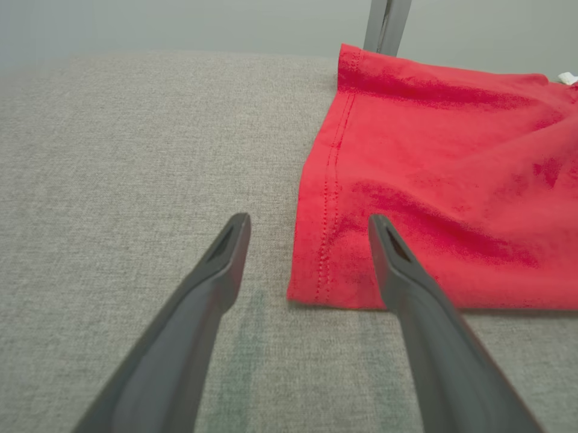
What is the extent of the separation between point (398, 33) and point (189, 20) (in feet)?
1.391

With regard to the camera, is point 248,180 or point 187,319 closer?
point 187,319

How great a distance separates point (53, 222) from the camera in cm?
15.7

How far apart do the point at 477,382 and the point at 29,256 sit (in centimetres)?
18.6

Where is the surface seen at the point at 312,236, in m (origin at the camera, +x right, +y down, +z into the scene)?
(0.012, 0.010, 0.141)

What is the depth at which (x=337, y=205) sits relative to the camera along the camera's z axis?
14.9 centimetres

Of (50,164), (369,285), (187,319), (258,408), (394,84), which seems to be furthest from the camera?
(394,84)

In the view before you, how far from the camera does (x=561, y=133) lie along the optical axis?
0.185 meters

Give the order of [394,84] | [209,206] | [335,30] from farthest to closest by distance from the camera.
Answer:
[335,30] → [394,84] → [209,206]

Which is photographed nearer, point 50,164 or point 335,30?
point 50,164

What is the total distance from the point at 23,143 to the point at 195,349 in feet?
0.743

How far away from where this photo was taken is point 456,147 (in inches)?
8.00

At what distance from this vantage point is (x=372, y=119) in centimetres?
22.6

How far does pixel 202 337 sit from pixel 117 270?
0.092 meters

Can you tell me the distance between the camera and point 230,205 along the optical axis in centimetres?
16.6

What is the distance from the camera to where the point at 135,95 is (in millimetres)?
246

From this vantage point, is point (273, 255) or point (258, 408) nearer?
point (258, 408)

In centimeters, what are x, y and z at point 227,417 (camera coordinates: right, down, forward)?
(-2.2, 7.3, 10.8)

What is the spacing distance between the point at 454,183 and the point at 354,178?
63 mm

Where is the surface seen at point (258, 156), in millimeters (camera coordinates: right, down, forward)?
(-20, -40, 194)

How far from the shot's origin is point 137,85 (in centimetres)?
26.1

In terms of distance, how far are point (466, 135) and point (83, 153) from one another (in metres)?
0.270

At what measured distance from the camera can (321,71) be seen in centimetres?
29.6
